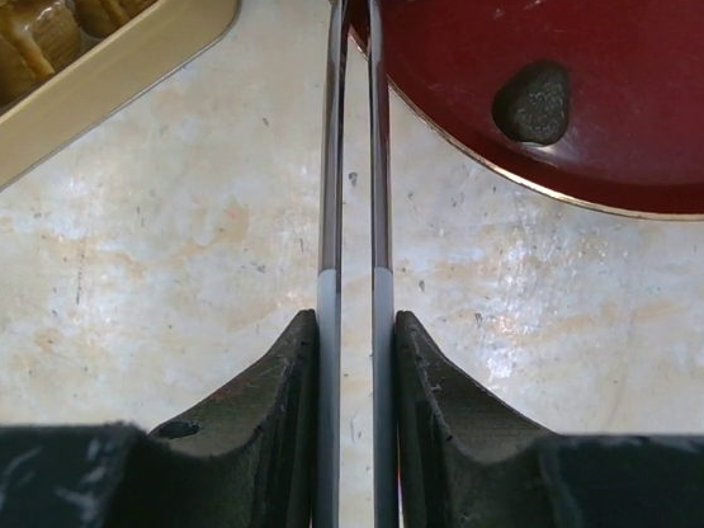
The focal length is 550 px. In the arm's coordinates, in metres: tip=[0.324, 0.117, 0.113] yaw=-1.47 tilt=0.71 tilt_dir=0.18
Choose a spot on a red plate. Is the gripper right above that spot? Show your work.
Red plate: pixel (697, 32)
Spot straight below the gripper: (378, 259)
Error right in the picture ≈ 0.125 m
Error up in the picture ≈ 0.094 m
Picture right, in the arm's axes = (cos(yaw), sin(yaw)) = (cos(-1.47), sin(-1.47)) = (0.101, -0.995)
Picture up, in the arm's axes = (-sin(yaw), cos(yaw)) = (0.995, 0.101)
Move = error right · picture right + error up · picture up = 0.125 · (0.101, -0.995) + 0.094 · (0.995, 0.101) = (0.106, -0.115) m
Goal = tip + move = (0.324, 0.117) + (0.106, -0.115) = (0.430, 0.002) m
Distance to move = √(0.106² + (-0.115)²) = 0.156 m
Lined up (within 0.02 m)? 0.156 ≥ 0.02, so no
